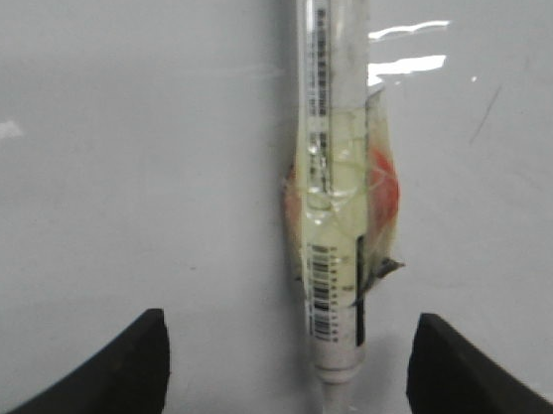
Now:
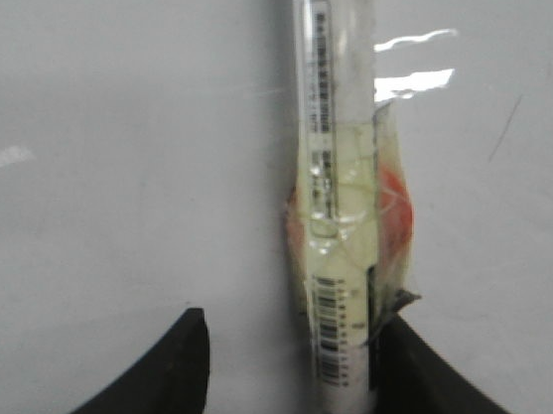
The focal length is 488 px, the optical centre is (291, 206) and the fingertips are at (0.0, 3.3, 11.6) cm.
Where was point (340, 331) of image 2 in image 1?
[331, 292]
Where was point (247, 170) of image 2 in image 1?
[249, 148]
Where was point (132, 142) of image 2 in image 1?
[138, 119]
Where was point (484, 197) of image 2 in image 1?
[465, 176]
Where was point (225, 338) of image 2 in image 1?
[226, 302]
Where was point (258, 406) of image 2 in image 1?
[256, 363]
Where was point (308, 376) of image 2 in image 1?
[302, 334]
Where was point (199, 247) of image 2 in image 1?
[201, 220]
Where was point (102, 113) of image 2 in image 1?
[110, 91]
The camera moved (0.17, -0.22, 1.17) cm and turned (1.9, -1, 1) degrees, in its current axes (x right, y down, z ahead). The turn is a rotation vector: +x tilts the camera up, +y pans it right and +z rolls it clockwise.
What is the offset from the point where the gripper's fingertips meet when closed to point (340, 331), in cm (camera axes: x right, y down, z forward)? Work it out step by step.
Same point in image 1: (331, 292)
Lens distortion: small
Corrected for the turn = (331, 292) rotated by (-1.9, 1, -1) degrees = (342, 308)
Parallax in y = 308 - 331 = -23 px
Pixels from centre = 308 - 206 = 102 px
Depth = (focal length × move down - pixels from centre × move ahead) / parallax = (488 × (-0.22) - 102 × 1.17) / (-23) = (-107.36 - 119.34) / (-23) = -226.7 / (-23) = 9.9 cm
Right of the camera = (x - centre x) × depth / focal length = (340 - 291) × 9.9 / 488 = 1.0 cm
Down from the camera = (y - centre y) × depth / focal length = (331 - 206) × 9.9 / 488 = 2.5 cm
Offset = (right, down, depth) - fingertips = (1.0, 2.5, 9.9) - (0.0, 3.3, 11.6) = (1.0, -0.8, -1.7) cm
Between the fingers? maybe
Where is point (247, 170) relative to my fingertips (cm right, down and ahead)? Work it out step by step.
Same point in image 1: (249, 148)
Lens distortion: small
Corrected for the turn = (249, 148) rotated by (-1.9, 1, -1) degrees = (257, 165)
Parallax in x = 257 - 247 = 10 px
Pixels from centre = 257 - 291 = -34 px
Depth = (focal length × move right - pixels from centre × move ahead) / parallax = (488 × 0.17 - (-34) × 1.17) / 10 = (82.96 - (-39.78)) / 10 = 122.74 / 10 = 12.3 cm
Right of the camera = (x - centre x) × depth / focal length = (247 - 291) × 12.3 / 488 = -1.1 cm
Down from the camera = (y - centre y) × depth / focal length = (170 - 206) × 12.3 / 488 = -0.9 cm
Offset = (right, down, depth) - fingertips = (-1.1, -0.9, 12.3) - (0.0, 3.3, 11.6) = (-1.1, -4.2, 0.7) cm
Between the fingers? no
